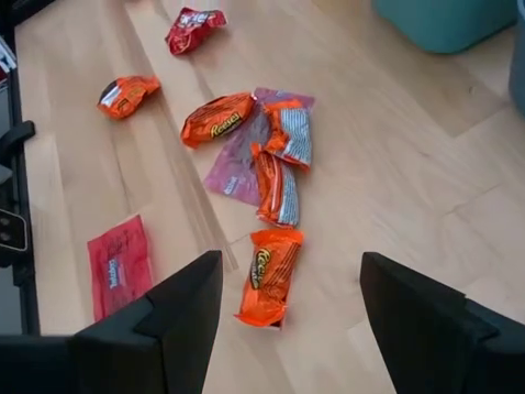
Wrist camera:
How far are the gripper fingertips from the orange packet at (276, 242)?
5.8 inches
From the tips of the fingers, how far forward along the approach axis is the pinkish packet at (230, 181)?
7.8 inches
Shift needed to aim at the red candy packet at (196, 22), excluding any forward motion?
Left 3.2 inches; up 4.0 inches
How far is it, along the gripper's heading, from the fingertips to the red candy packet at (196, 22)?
13.4 inches
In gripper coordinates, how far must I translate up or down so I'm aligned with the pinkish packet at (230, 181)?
Down 1.4 inches
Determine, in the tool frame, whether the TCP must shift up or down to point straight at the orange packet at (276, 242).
Down
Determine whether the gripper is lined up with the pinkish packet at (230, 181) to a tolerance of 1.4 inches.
No
